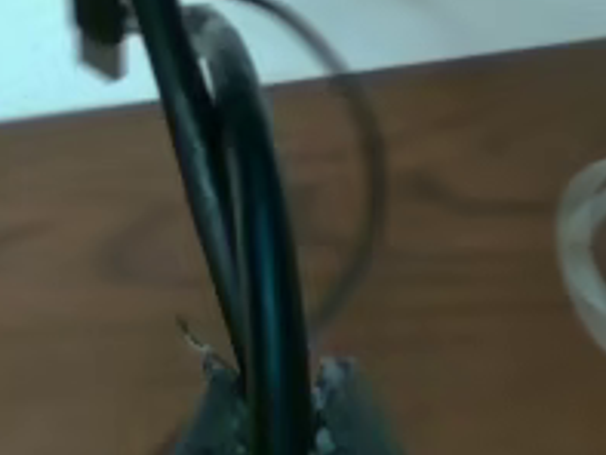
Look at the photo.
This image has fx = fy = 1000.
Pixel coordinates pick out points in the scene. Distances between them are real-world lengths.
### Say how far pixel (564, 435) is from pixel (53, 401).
Roughly 25.0 centimetres

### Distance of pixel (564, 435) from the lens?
Roughly 49.9 centimetres

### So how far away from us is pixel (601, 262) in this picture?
Roughly 53.2 centimetres

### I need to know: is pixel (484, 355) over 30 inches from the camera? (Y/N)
N

